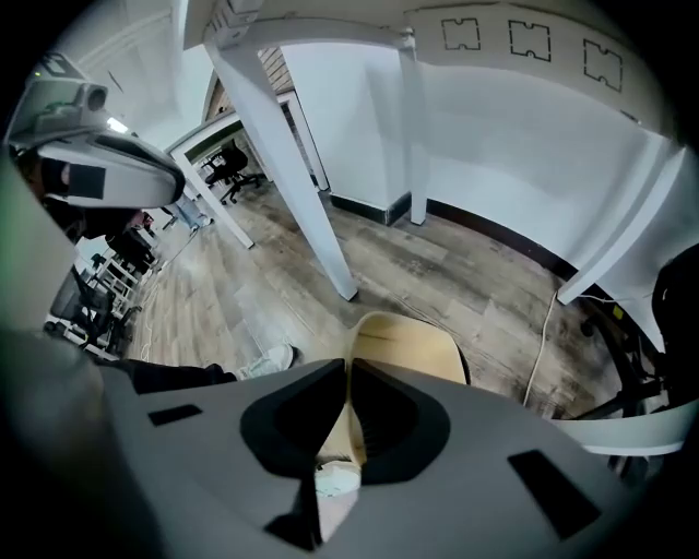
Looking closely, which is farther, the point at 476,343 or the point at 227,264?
the point at 227,264

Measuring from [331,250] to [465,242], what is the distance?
23.96 inches

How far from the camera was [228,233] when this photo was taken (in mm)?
1272

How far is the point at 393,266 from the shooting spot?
25.96 inches

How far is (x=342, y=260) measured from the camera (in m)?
0.469

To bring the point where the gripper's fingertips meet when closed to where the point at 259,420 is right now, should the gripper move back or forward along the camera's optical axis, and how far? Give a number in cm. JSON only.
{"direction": "back", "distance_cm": 6.7}

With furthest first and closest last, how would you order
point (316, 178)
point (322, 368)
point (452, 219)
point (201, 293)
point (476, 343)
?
point (316, 178), point (201, 293), point (452, 219), point (476, 343), point (322, 368)

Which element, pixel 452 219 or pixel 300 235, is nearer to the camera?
pixel 452 219

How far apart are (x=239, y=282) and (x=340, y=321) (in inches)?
26.06

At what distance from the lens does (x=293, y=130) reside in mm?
961

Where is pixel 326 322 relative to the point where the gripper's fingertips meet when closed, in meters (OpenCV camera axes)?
(-0.077, 0.115, 0.488)

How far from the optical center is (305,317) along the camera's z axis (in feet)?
2.059

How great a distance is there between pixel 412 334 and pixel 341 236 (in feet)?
2.450

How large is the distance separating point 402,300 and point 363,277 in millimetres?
183

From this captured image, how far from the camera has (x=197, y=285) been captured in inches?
37.99

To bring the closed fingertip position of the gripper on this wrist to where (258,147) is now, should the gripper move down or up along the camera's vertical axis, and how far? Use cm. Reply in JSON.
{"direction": "up", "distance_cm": 26.4}

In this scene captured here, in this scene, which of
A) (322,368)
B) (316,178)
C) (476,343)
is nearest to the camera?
(322,368)

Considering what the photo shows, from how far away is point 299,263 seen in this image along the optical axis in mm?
801

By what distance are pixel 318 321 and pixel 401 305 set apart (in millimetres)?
311

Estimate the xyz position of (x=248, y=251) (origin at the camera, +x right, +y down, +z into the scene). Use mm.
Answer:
(-667, -171, 992)

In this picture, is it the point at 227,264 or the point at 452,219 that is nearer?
the point at 452,219

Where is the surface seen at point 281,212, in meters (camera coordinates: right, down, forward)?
(-0.525, -0.507, 1.181)

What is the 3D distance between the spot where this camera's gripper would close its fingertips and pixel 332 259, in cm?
35.8

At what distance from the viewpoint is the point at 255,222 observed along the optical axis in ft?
4.019

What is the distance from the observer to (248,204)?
5.030ft

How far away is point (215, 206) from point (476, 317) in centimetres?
131.8

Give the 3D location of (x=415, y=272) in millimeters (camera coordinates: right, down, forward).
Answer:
(263, -20, 621)
